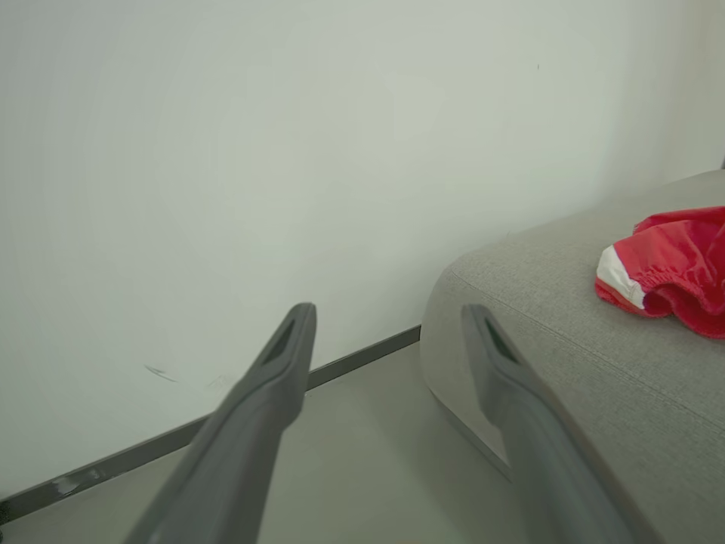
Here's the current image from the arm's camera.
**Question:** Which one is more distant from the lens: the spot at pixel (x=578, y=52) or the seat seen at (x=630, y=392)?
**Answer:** spot at pixel (x=578, y=52)

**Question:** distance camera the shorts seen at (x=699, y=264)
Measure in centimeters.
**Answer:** 33.8

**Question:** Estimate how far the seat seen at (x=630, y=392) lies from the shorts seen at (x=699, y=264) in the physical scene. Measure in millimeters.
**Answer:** 149

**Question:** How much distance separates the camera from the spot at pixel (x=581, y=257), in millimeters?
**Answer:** 497

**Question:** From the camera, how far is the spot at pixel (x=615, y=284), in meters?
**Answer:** 0.381

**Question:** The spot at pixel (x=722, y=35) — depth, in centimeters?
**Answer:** 107.5

